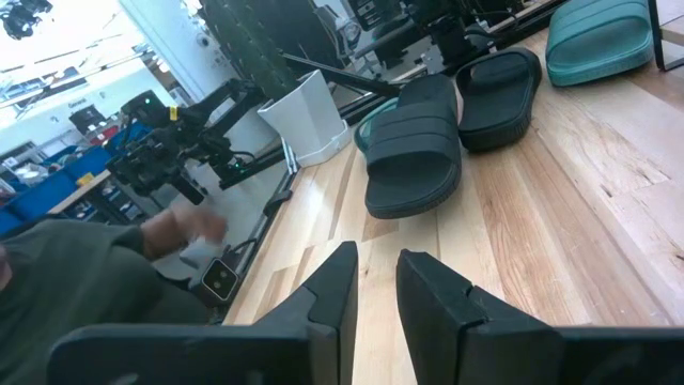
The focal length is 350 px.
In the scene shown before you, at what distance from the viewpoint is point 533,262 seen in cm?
25.5

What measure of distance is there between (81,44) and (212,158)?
3.58m

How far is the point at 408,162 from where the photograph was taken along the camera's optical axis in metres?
0.33

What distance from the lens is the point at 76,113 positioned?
336.9cm

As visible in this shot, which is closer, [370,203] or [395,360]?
[395,360]

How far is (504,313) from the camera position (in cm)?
6.3

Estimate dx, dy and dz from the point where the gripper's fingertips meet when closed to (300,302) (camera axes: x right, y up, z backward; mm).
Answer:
(-18, -2, 43)

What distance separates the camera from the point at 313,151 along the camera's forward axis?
2.157 ft

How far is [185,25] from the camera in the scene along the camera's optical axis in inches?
140.78

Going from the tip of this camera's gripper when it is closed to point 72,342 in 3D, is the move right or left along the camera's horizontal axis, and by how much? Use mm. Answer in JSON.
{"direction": "left", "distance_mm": 39}

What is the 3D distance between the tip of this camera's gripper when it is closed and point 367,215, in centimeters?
32.3

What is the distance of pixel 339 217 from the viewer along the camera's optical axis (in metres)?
0.47

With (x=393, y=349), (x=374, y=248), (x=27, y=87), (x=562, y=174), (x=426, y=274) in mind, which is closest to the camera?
(x=426, y=274)

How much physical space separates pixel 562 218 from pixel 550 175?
0.06 meters

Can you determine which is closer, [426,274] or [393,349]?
[426,274]

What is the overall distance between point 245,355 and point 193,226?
19.74 inches

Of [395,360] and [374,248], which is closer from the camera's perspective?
[395,360]

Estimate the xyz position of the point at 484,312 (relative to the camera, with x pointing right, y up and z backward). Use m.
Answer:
(0.026, -0.022, -0.063)

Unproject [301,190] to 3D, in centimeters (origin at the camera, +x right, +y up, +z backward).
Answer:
(-7.0, 0.4, -60.6)

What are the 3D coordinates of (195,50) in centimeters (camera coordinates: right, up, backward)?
(-156.3, 151.3, -366.1)

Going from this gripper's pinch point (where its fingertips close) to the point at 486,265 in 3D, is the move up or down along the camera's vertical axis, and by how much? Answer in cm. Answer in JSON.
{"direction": "down", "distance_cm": 3.9}

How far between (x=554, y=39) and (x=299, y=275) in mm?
419

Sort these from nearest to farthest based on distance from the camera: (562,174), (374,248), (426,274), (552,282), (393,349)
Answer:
(426,274) < (552,282) < (393,349) < (562,174) < (374,248)

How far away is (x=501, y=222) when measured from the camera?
0.30 m

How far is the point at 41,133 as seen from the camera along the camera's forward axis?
317.6 cm

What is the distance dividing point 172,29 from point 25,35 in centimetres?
122.9

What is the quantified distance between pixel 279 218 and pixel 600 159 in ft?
1.40
